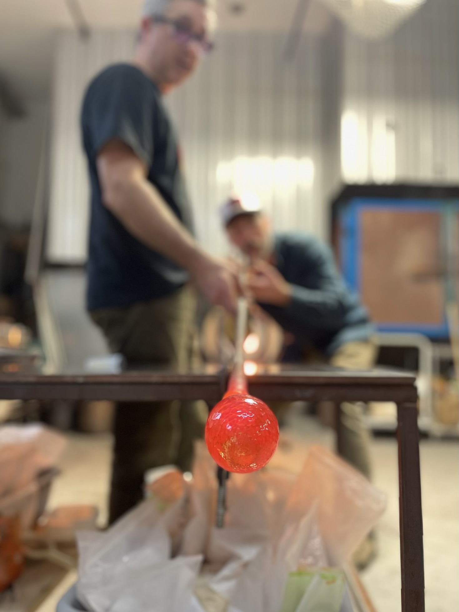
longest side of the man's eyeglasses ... 0.18 meters.
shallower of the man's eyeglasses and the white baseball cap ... The man's eyeglasses.
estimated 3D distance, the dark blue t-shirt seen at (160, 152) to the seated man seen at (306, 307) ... 0.74 meters.
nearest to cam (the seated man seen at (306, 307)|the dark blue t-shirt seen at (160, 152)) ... The dark blue t-shirt.
